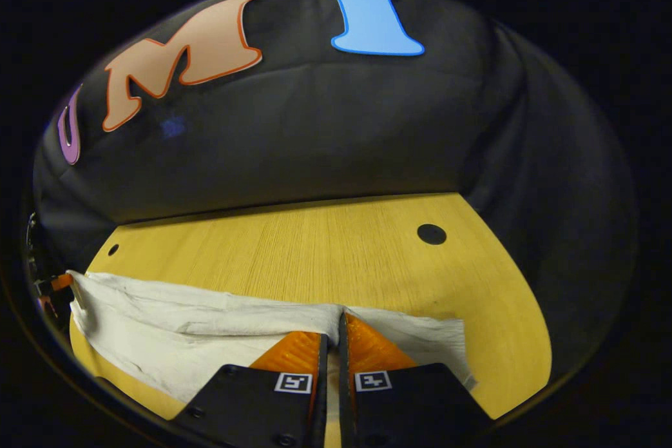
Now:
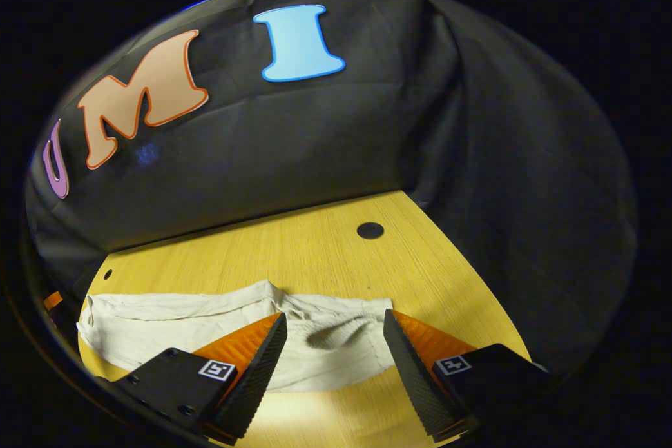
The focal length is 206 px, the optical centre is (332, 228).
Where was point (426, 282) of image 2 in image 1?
[489, 299]
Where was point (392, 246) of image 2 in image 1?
[455, 255]
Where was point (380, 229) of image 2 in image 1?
[442, 233]
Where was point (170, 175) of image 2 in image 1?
[200, 145]
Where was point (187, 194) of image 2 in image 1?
[217, 170]
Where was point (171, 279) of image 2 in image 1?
[186, 269]
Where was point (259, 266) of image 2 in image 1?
[302, 261]
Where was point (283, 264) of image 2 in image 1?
[332, 262]
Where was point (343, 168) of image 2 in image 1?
[408, 160]
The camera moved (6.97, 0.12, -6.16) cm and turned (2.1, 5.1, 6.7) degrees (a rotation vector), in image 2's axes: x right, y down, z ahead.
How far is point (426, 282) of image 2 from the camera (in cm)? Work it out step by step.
Same point in image 1: (489, 299)
Lens distortion: too large to triangulate
Depth by eye ≈ 29.7 cm
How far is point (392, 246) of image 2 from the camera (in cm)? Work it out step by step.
Same point in image 1: (455, 255)
Lens distortion: too large to triangulate
Depth by eye ≈ 37.4 cm
